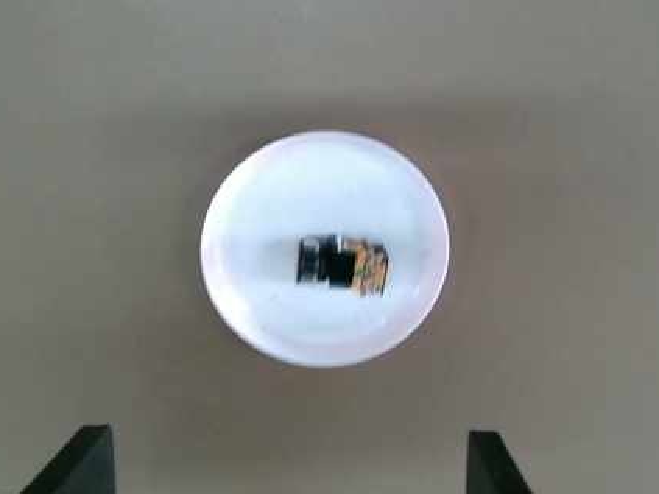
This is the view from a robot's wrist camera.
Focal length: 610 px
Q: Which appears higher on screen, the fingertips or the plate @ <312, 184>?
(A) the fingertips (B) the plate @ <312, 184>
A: (B)
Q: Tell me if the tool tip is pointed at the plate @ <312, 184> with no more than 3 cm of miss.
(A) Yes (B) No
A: (B)
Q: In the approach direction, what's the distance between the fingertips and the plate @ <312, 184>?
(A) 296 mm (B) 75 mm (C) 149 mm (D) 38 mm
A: (A)
